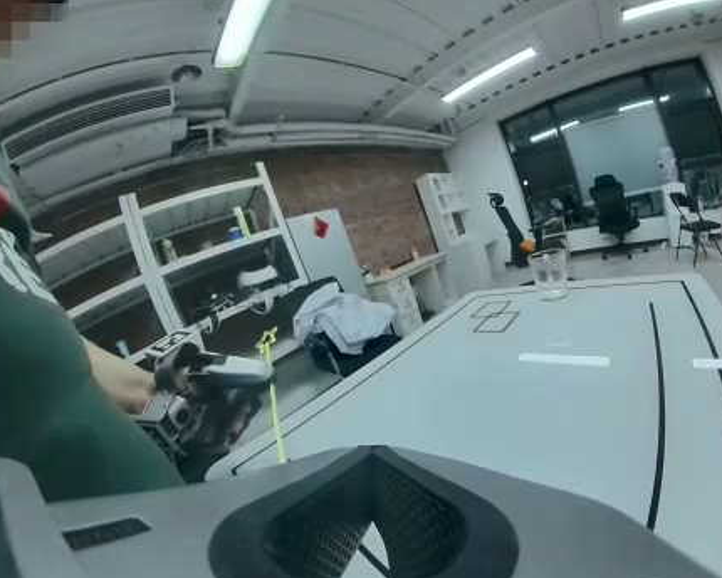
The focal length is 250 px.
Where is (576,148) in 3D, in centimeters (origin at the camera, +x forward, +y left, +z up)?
(316.1, -345.5, 242.3)

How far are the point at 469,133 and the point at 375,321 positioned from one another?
4479 mm

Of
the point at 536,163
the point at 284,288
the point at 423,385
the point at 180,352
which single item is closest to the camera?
the point at 180,352

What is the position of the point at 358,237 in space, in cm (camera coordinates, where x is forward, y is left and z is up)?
(327.1, 3.6, 66.0)

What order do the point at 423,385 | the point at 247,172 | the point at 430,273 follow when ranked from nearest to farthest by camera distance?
the point at 423,385, the point at 247,172, the point at 430,273

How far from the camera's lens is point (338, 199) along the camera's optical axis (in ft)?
10.404

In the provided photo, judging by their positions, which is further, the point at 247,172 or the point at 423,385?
the point at 247,172

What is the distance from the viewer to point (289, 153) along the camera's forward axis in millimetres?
2868

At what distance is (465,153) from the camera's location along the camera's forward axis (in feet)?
14.464

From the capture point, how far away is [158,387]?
24.9 cm

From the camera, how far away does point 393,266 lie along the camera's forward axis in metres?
3.563

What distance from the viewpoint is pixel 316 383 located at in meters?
2.271

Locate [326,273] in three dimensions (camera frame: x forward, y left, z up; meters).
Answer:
(2.222, 0.301, 0.141)

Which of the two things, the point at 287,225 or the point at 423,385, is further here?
the point at 287,225

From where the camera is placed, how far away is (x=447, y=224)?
3912 millimetres

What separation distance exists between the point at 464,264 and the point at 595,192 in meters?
2.297

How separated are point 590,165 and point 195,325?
5556mm

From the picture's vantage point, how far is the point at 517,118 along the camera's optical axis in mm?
3673

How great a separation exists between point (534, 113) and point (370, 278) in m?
4.090

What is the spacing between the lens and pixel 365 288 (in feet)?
8.036

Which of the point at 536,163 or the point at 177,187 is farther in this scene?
the point at 536,163

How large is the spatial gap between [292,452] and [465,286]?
3.839 metres

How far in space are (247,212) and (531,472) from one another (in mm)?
2778
